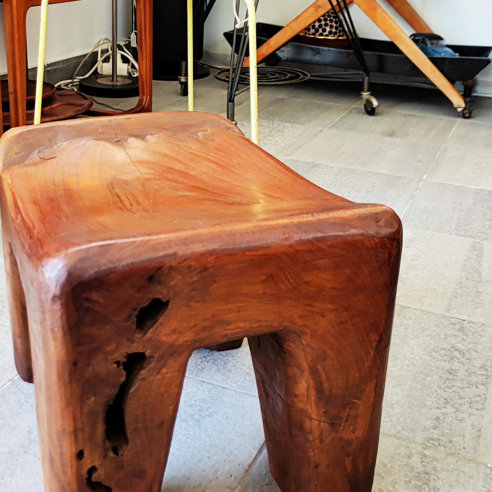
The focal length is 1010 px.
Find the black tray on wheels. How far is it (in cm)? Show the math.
Pixel: (374, 59)
Endpoints: (226, 40), (487, 65)
Size in the image = √((487 − 226)² + (65 − 40)²) = 262 px
Actual size ≈ 71.3 cm
Depth = focal length × actual size ÷ size in the image = 1010 × 71.3 ÷ 262 = 274.9 cm
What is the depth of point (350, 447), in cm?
127.7
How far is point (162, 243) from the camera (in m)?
1.165
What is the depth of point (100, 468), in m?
1.196
